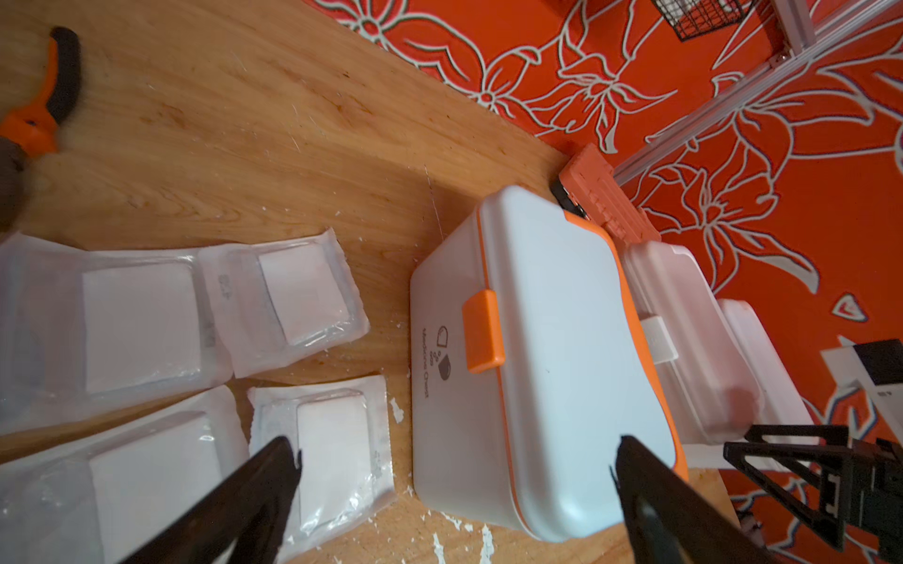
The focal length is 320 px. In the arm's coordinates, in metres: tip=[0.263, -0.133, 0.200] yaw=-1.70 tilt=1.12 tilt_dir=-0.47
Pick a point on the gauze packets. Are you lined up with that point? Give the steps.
Gauze packets: pixel (313, 288)
Where the gripper would land if lowered straight down: (308, 467)
Offset right in the picture: about -0.026 m
Offset up in the picture: about 0.124 m
Picture right, in the arm's axes = (cos(yaw), sin(yaw)) = (cos(-1.70), sin(-1.70)) = (-0.129, -0.992)
Picture up, in the arm's axes = (-sin(yaw), cos(yaw)) = (0.992, -0.129)
Move = offset right * picture right + offset up * picture up = -0.026 * (-0.129, -0.992) + 0.124 * (0.992, -0.129) = (0.126, 0.010) m
New position = tip + move = (0.263, -0.133) + (0.126, 0.010) = (0.389, -0.123) m
Length of the move = sqrt(0.126^2 + 0.010^2) = 0.126 m
Lined up (within 0.02 m)? 0.126 >= 0.02, so no
